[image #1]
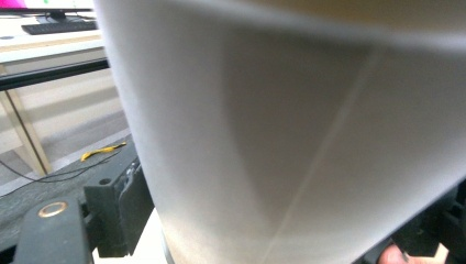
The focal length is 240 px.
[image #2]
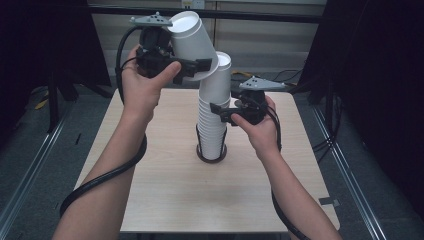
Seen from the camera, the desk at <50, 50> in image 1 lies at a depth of 1.2 metres.
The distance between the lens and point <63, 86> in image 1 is 1.3 metres.
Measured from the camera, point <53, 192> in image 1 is 1.3 metres away.
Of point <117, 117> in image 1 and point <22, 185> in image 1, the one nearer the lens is point <22, 185> in image 1.
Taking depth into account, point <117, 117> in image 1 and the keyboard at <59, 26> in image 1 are 0.7 metres apart.
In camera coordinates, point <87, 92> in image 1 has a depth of 1.5 metres.
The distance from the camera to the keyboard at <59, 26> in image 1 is 1.4 metres.
